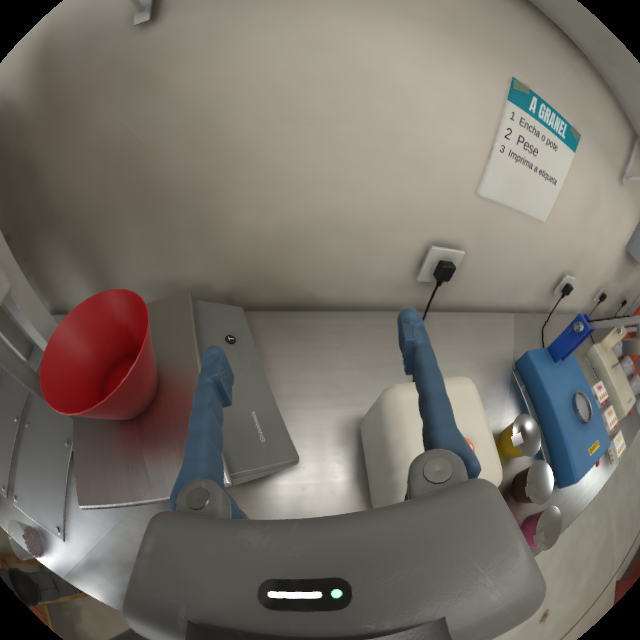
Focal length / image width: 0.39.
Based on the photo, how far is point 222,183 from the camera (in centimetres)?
30.8

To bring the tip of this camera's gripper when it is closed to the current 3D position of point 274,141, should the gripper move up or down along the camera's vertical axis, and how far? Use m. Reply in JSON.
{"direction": "up", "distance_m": 0.261}

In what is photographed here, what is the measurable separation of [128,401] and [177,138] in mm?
342

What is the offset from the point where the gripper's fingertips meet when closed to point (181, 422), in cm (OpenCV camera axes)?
(-15.8, 10.2, 6.8)

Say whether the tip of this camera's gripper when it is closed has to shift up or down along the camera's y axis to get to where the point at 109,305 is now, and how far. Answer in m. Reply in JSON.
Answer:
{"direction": "up", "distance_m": 0.038}

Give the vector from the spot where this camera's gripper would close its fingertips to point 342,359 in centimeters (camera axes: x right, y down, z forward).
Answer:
(4.8, 5.4, 27.6)

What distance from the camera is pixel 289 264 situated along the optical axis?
43.9 cm

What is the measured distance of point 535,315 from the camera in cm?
61.4

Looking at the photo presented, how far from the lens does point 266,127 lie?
0.834ft

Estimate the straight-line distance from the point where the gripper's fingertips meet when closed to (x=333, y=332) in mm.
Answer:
317

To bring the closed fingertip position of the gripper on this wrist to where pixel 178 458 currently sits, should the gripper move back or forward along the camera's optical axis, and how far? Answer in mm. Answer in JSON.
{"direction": "forward", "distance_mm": 40}

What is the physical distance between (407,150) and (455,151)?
0.085m

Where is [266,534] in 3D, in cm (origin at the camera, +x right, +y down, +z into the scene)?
(-1.2, 5.0, 4.1)

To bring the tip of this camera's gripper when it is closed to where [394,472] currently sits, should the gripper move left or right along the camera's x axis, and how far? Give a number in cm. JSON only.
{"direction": "right", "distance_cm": 8.5}

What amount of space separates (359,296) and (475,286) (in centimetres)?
29.9

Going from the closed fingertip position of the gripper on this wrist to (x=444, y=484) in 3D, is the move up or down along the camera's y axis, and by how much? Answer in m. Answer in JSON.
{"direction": "down", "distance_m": 0.027}

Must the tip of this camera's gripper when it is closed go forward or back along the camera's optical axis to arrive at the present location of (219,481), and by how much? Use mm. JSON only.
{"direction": "back", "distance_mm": 93}

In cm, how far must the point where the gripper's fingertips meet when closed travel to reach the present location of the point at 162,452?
22.3

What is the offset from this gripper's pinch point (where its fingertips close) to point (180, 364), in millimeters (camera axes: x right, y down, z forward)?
(-182, 41, 118)

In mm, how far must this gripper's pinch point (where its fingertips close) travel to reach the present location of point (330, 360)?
278
